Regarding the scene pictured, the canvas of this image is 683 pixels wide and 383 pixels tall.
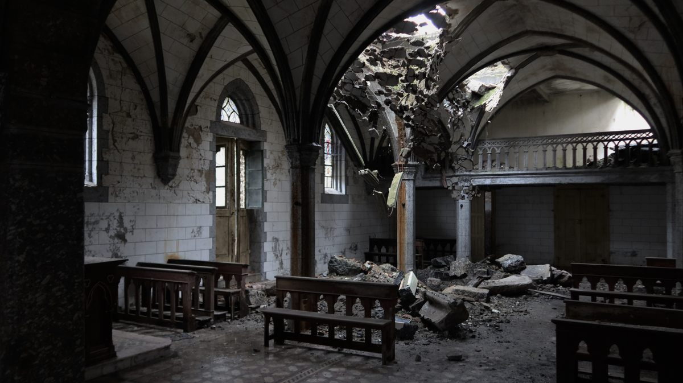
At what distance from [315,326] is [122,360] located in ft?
6.57

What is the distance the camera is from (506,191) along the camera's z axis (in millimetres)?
16391

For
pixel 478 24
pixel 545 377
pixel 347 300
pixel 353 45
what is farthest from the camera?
pixel 478 24

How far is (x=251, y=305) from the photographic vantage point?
789 centimetres

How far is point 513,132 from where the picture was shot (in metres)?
16.5

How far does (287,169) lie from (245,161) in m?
1.08

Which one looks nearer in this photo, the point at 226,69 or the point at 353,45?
the point at 353,45

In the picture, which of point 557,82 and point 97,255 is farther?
point 557,82

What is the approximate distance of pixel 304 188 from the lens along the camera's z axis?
6598 mm

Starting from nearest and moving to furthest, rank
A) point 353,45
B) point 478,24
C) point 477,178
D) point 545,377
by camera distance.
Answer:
point 545,377 → point 353,45 → point 478,24 → point 477,178

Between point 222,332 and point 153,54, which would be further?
point 153,54

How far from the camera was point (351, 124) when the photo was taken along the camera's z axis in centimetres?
1355

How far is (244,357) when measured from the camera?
16.9 ft

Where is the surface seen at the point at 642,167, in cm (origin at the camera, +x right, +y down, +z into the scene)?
(722, -57, 1152)

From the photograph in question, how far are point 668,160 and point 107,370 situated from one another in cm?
1215

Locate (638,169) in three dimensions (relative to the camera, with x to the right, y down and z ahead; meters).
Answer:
(7.14, -0.52, 11.55)

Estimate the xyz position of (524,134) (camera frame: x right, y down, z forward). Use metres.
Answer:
(6.23, -1.96, 16.36)

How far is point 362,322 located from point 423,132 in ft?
18.5

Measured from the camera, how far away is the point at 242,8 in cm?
662

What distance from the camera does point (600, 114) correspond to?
15422 millimetres

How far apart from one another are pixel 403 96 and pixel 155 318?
5.88m

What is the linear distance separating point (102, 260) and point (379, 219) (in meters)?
11.3

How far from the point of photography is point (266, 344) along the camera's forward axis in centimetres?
555
